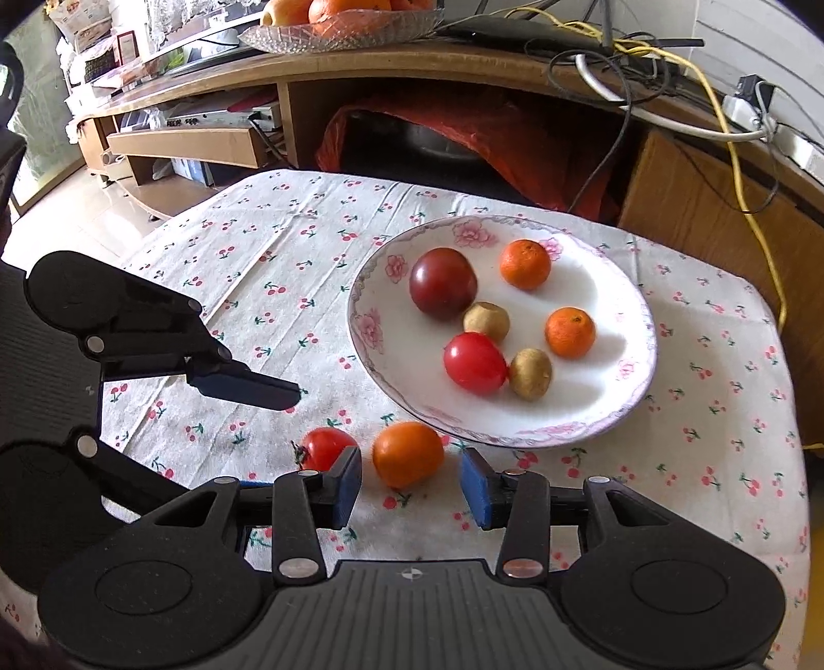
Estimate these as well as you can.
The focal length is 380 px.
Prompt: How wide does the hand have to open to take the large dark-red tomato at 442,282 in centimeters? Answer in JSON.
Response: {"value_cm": 3.9}

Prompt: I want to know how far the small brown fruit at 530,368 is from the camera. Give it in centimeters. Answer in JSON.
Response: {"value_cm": 18.3}

